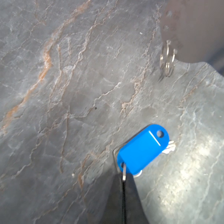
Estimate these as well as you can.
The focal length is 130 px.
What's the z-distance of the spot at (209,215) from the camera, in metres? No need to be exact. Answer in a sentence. In this image, the depth of the spot at (209,215) is roughly 0.09 m.
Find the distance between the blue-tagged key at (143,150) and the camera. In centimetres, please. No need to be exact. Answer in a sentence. In this image, the depth of the blue-tagged key at (143,150) is roughly 10 cm.
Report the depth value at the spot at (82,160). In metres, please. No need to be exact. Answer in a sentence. The spot at (82,160) lies at roughly 0.11 m from the camera.
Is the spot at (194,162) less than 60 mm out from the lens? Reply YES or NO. NO
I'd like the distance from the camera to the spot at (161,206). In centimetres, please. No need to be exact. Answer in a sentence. The camera is separated from the spot at (161,206) by 9 cm.
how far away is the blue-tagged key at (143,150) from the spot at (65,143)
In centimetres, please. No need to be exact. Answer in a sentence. Going straight from the spot at (65,143) to the blue-tagged key at (143,150) covers 7 cm.
